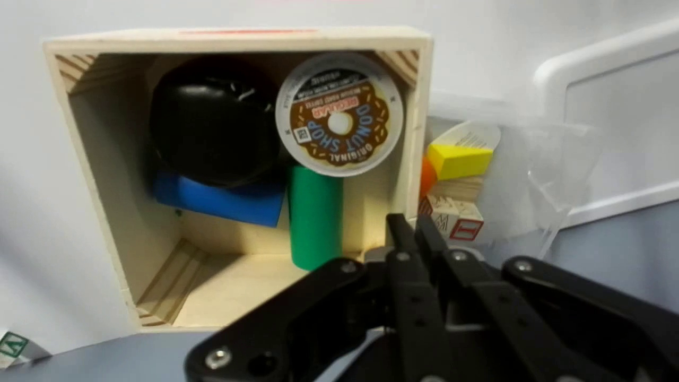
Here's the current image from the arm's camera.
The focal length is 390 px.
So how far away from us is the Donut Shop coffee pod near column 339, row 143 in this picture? The Donut Shop coffee pod near column 339, row 143 sits about 157 mm away.
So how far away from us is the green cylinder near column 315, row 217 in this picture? The green cylinder near column 315, row 217 sits about 202 mm away.
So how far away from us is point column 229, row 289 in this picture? Point column 229, row 289 sits about 211 mm away.
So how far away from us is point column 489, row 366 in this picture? Point column 489, row 366 sits about 84 mm away.
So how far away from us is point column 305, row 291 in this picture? Point column 305, row 291 sits about 108 mm away.
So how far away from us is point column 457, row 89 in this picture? Point column 457, row 89 sits about 364 mm away.
